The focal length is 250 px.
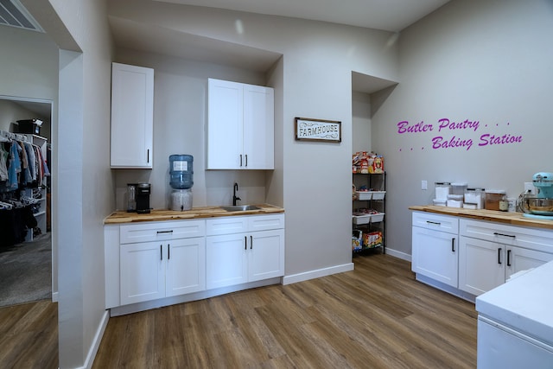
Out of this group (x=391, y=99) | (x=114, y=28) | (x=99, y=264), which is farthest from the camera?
(x=391, y=99)

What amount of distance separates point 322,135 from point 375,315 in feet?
6.84

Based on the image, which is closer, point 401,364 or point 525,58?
point 401,364

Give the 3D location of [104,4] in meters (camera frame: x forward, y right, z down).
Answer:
(2.16, -1.49, -1.56)

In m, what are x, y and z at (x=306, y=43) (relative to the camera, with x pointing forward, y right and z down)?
(3.12, 0.37, -1.76)

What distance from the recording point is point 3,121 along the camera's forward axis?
429cm

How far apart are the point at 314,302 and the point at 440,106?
295 cm

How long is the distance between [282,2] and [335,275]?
3.31 meters

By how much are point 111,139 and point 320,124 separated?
92.4 inches

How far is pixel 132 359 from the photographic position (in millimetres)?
1751

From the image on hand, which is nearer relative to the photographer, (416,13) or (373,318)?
(373,318)

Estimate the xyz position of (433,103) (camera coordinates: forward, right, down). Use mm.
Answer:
(3369, 2121, -1099)

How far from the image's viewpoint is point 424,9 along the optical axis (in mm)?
3209

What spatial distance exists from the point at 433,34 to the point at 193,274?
166 inches

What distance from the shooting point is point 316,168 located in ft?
10.5

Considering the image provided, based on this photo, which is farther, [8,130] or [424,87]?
[8,130]

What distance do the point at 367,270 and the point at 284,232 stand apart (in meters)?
1.34

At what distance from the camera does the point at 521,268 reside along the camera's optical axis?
85.1 inches

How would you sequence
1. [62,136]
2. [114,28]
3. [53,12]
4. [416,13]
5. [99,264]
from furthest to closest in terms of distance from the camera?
[416,13] > [114,28] > [99,264] > [62,136] > [53,12]

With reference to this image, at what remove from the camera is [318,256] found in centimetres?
323

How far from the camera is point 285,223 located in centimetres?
300

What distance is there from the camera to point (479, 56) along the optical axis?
2879mm

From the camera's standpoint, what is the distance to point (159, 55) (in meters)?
2.94
